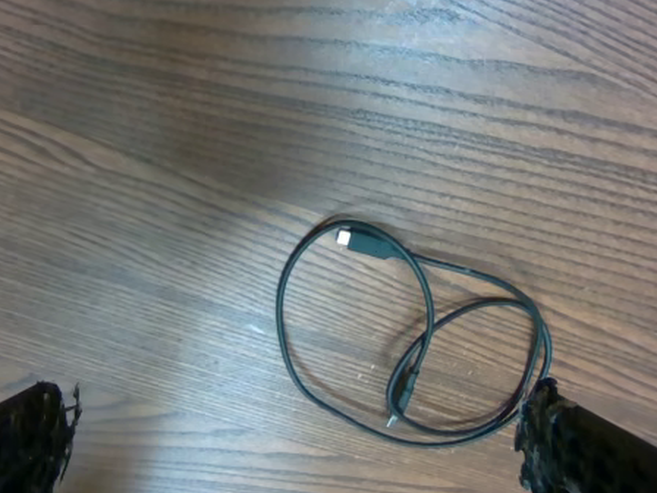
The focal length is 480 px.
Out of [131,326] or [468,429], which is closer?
[131,326]

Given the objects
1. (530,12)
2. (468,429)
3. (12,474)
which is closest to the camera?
(12,474)

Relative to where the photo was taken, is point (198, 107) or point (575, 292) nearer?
point (198, 107)

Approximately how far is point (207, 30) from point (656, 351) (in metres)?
0.337

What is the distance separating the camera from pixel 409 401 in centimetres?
32.6

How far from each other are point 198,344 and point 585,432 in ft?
0.817

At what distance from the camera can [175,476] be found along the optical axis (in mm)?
339

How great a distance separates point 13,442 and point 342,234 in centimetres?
20.5

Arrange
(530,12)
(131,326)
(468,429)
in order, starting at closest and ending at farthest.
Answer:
1. (530,12)
2. (131,326)
3. (468,429)

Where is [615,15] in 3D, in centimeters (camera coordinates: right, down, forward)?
(13.8, -11.2, 23.6)

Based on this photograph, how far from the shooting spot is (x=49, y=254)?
10.33 inches

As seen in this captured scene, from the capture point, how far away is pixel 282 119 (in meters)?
0.243

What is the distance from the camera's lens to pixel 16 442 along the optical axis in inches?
3.05

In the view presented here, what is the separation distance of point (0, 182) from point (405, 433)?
29.8 centimetres

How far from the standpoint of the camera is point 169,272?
0.273 meters

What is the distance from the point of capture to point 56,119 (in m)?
0.234

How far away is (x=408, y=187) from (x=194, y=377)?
180 millimetres

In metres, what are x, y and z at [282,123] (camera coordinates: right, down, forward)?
(-0.024, -0.063, 0.244)

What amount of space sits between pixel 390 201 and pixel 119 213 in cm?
15.0

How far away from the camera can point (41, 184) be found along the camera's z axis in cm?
24.6

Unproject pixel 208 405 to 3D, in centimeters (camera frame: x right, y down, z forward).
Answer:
(-8.0, 10.6, 31.5)

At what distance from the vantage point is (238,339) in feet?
0.968

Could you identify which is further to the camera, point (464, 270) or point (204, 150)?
point (464, 270)
